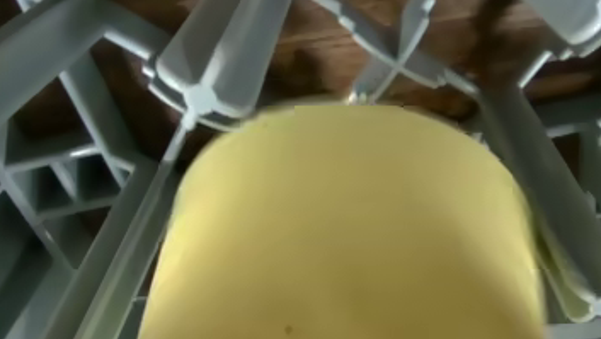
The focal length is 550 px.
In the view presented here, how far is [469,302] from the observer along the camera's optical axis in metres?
0.073

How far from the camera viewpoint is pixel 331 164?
3.34 inches

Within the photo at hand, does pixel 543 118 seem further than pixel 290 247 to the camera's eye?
Yes

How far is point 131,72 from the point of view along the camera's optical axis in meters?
0.169

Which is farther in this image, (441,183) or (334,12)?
(334,12)

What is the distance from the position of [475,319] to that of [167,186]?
116mm

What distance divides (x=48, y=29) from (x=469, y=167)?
0.098m

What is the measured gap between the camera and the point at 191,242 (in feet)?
0.285

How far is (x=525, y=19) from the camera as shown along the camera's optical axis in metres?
0.154

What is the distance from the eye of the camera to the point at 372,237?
76 millimetres

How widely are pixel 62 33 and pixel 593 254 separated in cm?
12.4

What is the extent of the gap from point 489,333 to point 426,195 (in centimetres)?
2.2

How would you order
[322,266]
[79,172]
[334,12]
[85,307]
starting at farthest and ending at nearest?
[79,172] → [334,12] → [85,307] → [322,266]

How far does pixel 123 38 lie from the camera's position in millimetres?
152

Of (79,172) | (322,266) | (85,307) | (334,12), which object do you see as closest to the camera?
(322,266)

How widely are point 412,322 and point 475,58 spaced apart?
112 mm

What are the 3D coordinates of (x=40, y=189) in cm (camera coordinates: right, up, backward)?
(-8.3, -0.7, -18.4)

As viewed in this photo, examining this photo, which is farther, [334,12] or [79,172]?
[79,172]

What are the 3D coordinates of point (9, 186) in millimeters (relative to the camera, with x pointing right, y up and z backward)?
(-90, -6, -179)

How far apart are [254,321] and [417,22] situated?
86 mm

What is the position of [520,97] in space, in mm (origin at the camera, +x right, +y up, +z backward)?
(59, 19, -146)

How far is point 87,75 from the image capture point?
16.3 cm

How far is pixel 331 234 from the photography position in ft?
0.251
